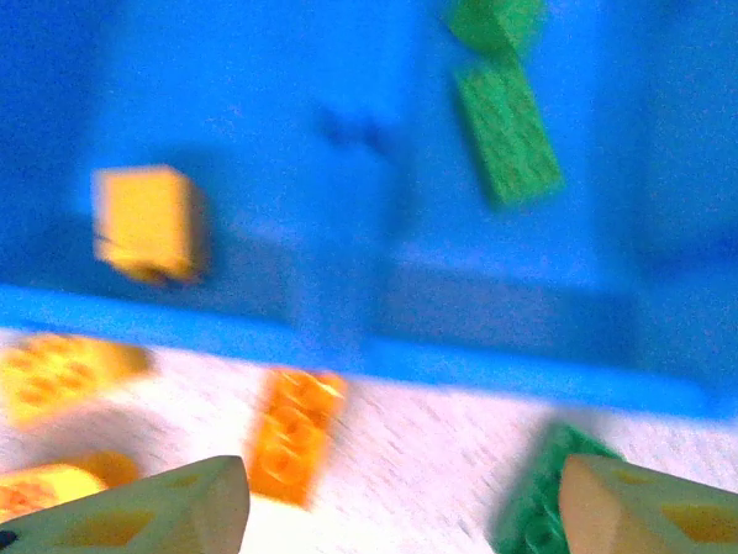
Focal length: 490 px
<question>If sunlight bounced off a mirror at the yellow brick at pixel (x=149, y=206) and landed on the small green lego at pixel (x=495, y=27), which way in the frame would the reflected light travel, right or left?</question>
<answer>right</answer>
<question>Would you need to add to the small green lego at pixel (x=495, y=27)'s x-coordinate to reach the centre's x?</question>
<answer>no</answer>
